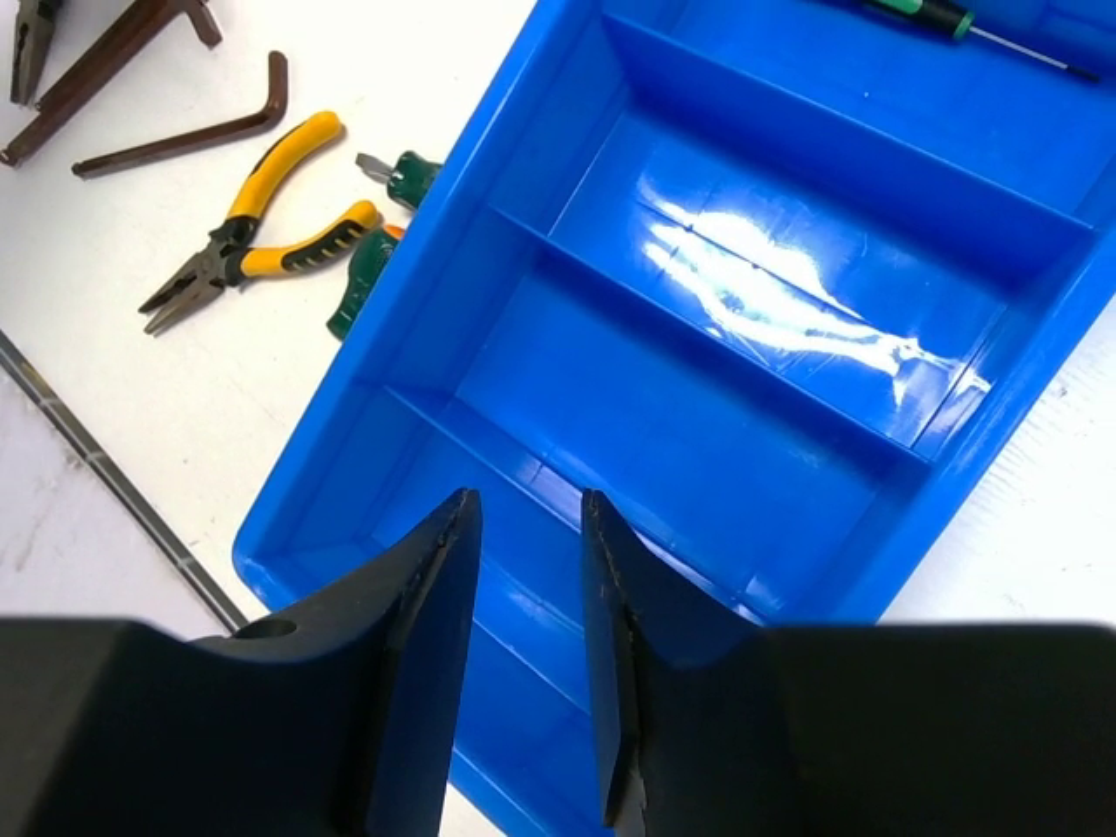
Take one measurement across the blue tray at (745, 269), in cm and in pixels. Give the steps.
Real size: about 19.8 cm
Edges: (412, 227), (939, 531)
Size in the image = sqrt((939 - 412)^2 + (531 - 227)^2) = 608 px
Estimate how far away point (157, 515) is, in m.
0.39
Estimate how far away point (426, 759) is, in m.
0.09
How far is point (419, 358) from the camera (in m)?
0.28
